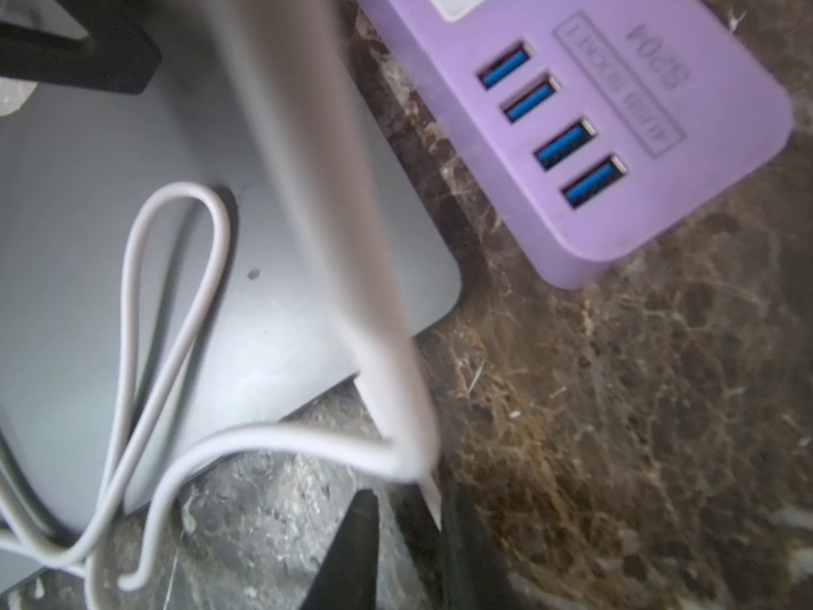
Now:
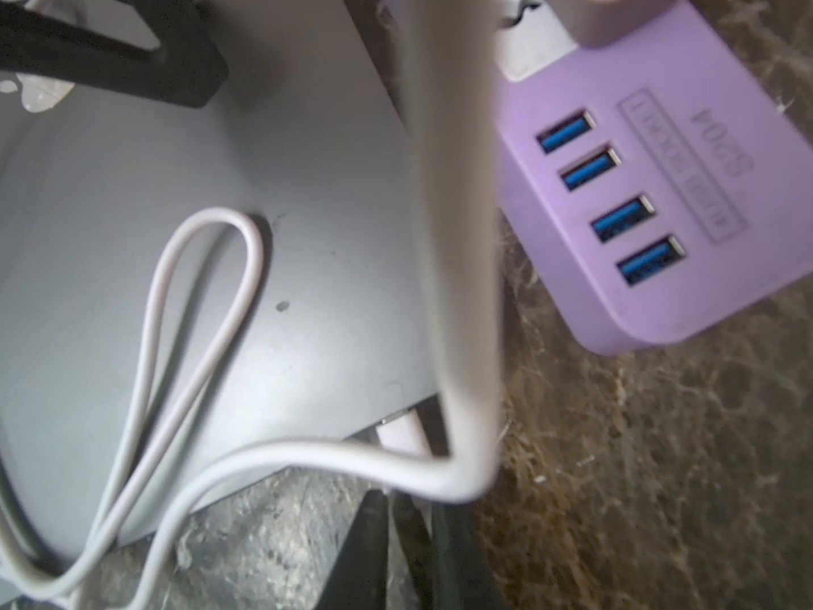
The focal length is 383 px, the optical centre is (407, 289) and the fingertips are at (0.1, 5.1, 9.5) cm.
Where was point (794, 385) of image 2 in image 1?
[757, 298]
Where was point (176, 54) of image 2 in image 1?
[104, 42]
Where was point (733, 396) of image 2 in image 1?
[697, 315]
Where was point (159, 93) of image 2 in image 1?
[96, 81]
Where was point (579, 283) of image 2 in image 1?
[527, 214]
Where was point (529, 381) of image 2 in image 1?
[499, 323]
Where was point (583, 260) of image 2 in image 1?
[527, 189]
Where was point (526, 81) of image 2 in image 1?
[463, 19]
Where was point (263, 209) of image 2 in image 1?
[226, 181]
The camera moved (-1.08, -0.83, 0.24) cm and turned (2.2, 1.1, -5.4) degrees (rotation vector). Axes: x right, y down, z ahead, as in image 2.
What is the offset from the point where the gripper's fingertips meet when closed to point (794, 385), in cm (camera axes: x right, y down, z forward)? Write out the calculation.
Match in image 1: (757, 298)
Lens distortion: small
With the camera's turn undone = (757, 298) rotated by (-2.2, -1.1, 5.4) degrees = (742, 345)
Shift in x = 742 - 794 = -52 px
Pixels from centre = 742 - 407 = 335 px
Depth = (focal length * move right - pixels from centre * move ahead) / shift = (383 * (-1.08) - 335 * 0.24) / (-52) = (-413.64 - 80.4) / (-52) = -494.04 / (-52) = 9.5 cm
Right of the camera ~ 9.6 cm
Down from the camera ~ 2.2 cm
From the fingertips = (right, down, depth) - fingertips = (9.6, 2.2, 9.5) - (0.1, 5.1, 9.5) = (9.5, -2.9, 0.0) cm
Is that point where the fingertips would close? no
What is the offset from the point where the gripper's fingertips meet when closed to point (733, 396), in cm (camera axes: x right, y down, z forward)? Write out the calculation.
Match in image 1: (697, 315)
Lens distortion: small
With the camera's turn undone = (697, 315) rotated by (-2.2, -1.1, 5.4) degrees = (683, 356)
Shift in x = 683 - 733 = -50 px
Pixels from centre = 683 - 407 = 276 px
Depth = (focal length * move right - pixels from centre * move ahead) / shift = (383 * (-1.08) - 276 * 0.24) / (-50) = (-413.64 - 66.24) / (-50) = -479.88 / (-50) = 9.6 cm
Right of the camera ~ 8.2 cm
Down from the camera ~ 2.5 cm
From the fingertips = (right, down, depth) - fingertips = (8.2, 2.5, 9.6) - (0.1, 5.1, 9.5) = (8.1, -2.6, 0.1) cm
Is that point where the fingertips would close? no
